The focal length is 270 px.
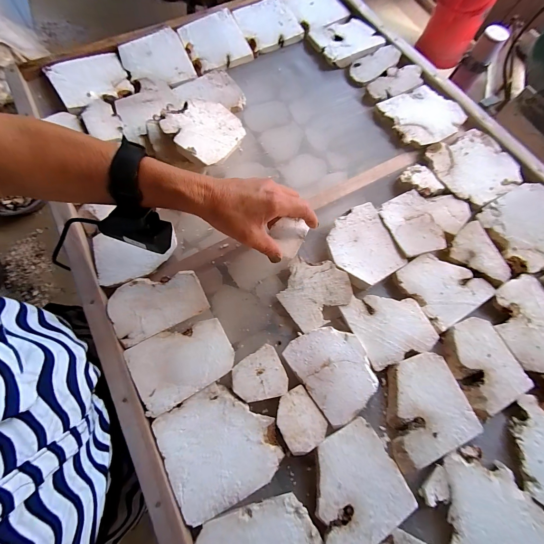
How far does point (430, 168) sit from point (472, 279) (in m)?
0.178

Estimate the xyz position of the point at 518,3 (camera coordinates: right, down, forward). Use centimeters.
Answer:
(83.0, -90.4, 90.5)

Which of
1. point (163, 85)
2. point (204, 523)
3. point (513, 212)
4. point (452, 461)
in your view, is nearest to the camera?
point (204, 523)

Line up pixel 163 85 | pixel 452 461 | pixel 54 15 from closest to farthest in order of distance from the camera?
pixel 452 461, pixel 163 85, pixel 54 15

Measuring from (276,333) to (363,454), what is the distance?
169 millimetres

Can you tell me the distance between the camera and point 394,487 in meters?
0.280

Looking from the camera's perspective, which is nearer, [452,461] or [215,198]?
[215,198]

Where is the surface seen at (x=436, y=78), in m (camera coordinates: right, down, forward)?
(0.289, -0.341, 0.474)

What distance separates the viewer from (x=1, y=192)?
24.6cm

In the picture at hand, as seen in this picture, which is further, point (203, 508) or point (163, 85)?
point (163, 85)

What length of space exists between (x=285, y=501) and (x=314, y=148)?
20.47 inches

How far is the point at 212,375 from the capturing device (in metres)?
0.309

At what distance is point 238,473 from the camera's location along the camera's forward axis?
0.918ft

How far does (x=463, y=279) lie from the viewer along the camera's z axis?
1.202 ft

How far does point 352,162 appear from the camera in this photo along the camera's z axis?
46.7 centimetres

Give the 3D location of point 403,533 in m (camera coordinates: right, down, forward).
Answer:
(0.129, 0.257, 0.264)

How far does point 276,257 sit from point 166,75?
429 mm

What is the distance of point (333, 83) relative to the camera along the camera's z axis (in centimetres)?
51.1

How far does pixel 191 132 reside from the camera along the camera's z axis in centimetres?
38.7

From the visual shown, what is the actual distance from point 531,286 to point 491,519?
10.96 inches

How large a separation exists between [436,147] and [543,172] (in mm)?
159

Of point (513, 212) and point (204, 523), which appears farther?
point (513, 212)

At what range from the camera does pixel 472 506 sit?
0.273 m
